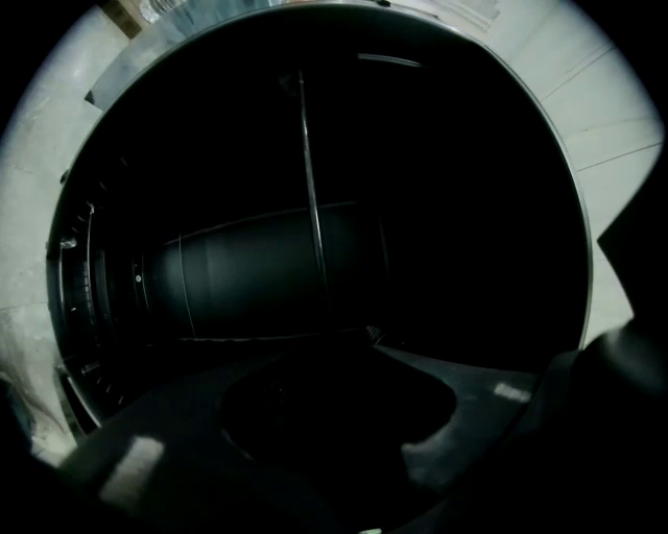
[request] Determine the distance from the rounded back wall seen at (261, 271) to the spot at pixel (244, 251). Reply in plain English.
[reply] The distance is about 5.7 cm.
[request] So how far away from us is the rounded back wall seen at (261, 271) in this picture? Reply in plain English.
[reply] It's 30.7 cm away.
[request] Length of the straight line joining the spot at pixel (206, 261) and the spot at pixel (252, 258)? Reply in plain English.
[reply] Best guess: 11.9 cm.
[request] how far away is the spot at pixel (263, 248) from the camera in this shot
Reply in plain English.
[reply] That's 30.7 cm.
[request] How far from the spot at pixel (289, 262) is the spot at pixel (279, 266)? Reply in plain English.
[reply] ~2.3 cm
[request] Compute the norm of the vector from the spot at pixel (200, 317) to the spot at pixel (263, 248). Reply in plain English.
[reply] Approximately 23.2 cm.
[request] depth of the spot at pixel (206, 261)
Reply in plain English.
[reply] Close to 29.9 cm.
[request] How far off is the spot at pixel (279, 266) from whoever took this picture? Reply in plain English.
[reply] The depth is 30.9 cm.
